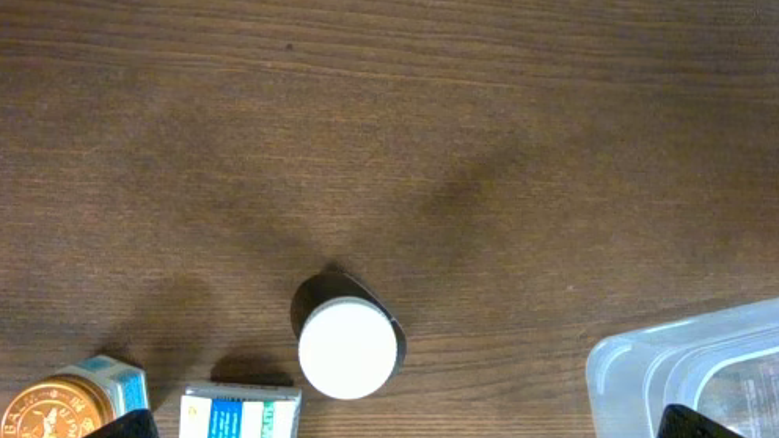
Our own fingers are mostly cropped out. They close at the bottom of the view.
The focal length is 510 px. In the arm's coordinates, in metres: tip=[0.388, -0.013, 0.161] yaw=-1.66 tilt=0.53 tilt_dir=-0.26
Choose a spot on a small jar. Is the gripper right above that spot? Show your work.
Small jar: pixel (91, 393)
Going straight down, the gripper lands at: (389, 376)
Gap right in the image: about -0.117 m
Gap up in the image: about -0.015 m
Image right, in the arm's axes = (cos(yaw), sin(yaw)) = (cos(-1.66), sin(-1.66)) = (-0.089, -0.996)
Image up, in the arm's axes = (-sin(yaw), cos(yaw)) = (0.996, -0.089)
Move = gap right * image right + gap up * image up = -0.117 * (-0.089, -0.996) + (-0.015) * (0.996, -0.089) = (-0.005, 0.118) m
Target = tip + move = (0.388, -0.013) + (-0.005, 0.118) = (0.383, 0.105) m
Distance to move = sqrt((-0.005)^2 + 0.118^2) = 0.118 m
Lined up (within 0.02 m)? 0.118 >= 0.02, so no
